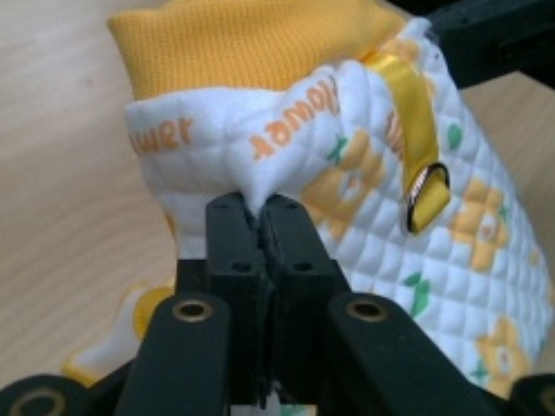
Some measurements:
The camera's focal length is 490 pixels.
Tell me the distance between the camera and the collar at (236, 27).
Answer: Somewhere near 12.6 centimetres.
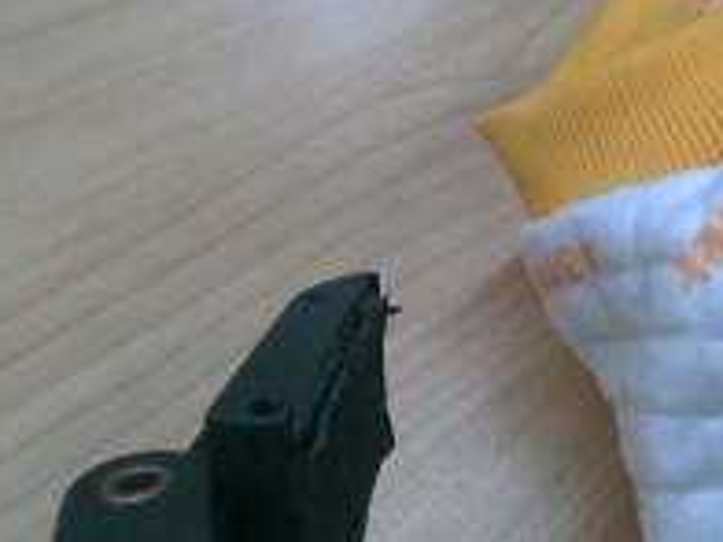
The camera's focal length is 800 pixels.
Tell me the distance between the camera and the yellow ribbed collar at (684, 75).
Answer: Somewhere near 13.0 centimetres.
